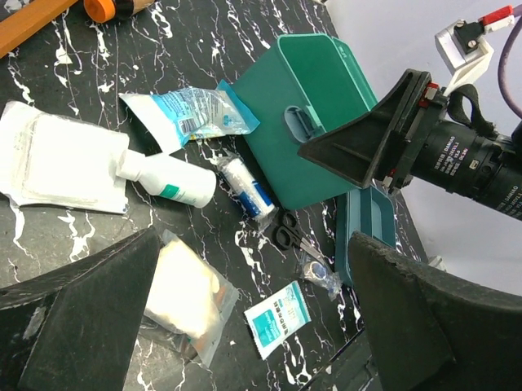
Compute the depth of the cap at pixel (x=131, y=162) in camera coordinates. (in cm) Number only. 30.9
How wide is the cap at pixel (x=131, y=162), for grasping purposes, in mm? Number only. 21
